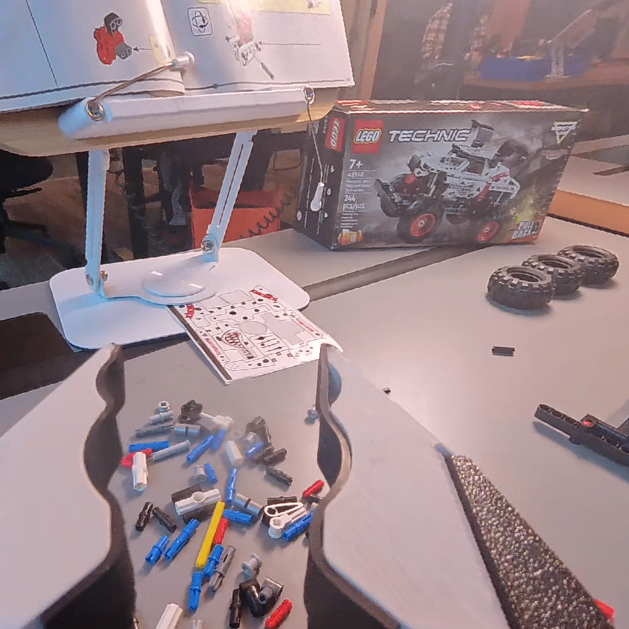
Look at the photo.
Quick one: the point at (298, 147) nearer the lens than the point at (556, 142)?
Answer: No.
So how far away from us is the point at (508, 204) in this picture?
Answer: 630 millimeters.
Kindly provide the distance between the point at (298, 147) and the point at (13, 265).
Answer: 1392 millimeters.
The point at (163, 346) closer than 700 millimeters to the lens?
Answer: Yes.
